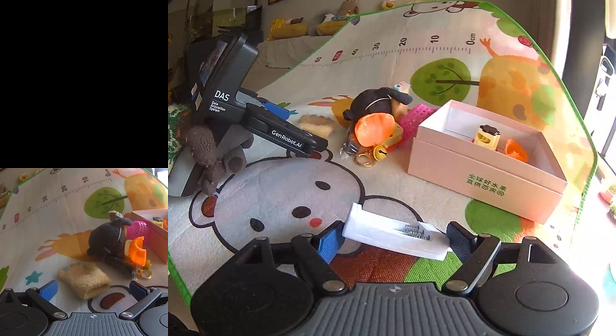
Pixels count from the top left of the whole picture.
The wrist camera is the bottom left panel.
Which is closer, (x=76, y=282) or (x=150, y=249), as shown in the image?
(x=76, y=282)

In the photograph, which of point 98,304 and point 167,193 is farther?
point 167,193

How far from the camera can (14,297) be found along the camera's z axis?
7.1 cm

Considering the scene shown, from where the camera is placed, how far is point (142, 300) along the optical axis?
6.9 centimetres

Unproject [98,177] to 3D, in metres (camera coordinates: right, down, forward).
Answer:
(0.053, -0.318, 0.413)

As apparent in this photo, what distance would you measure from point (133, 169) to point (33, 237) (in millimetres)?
547

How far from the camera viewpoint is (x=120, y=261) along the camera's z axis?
0.648ft

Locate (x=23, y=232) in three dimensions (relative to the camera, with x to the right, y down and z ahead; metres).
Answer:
(-0.290, -0.093, 0.486)

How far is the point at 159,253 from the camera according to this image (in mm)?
216

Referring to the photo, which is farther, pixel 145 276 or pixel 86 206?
pixel 86 206

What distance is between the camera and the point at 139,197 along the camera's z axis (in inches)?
15.44

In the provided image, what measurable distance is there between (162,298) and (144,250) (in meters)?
0.108

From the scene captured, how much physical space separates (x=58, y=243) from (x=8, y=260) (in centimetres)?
26.2

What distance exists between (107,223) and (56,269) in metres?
0.144

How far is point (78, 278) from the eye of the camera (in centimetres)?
18.7

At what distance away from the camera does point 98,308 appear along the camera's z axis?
156 millimetres

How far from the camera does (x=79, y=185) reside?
428 millimetres
